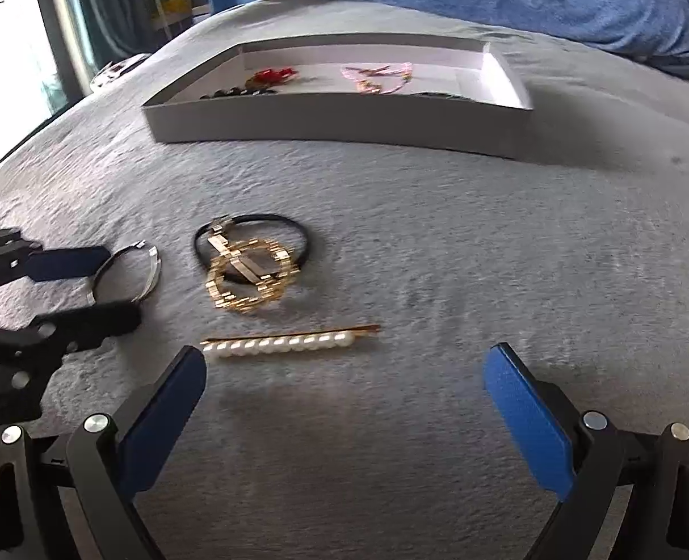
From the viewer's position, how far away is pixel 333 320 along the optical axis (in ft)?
0.446

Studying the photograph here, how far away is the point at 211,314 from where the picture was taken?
14.1cm

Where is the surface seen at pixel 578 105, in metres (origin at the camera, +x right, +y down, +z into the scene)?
(0.245, -0.176, 0.270)

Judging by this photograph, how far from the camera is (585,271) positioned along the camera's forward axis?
0.141m

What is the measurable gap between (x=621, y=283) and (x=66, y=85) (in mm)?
2416

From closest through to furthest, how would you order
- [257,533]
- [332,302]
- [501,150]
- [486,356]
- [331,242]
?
1. [257,533]
2. [486,356]
3. [332,302]
4. [331,242]
5. [501,150]

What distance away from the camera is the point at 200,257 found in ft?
0.522

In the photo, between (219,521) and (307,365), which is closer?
(219,521)

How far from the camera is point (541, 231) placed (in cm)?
15.9

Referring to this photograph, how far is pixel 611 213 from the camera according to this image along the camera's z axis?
16.5 cm

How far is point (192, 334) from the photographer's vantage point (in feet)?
0.440

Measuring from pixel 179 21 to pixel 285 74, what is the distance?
2.100m

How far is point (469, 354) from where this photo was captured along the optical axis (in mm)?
122

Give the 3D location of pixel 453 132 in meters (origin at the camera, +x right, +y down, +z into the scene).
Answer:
(0.069, -0.091, 0.198)

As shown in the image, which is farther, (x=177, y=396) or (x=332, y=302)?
(x=332, y=302)

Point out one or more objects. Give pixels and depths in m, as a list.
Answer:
- pearl hair pin (284, 341): 0.127 m

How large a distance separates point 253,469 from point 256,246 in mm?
98

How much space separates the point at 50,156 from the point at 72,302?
10.83 inches
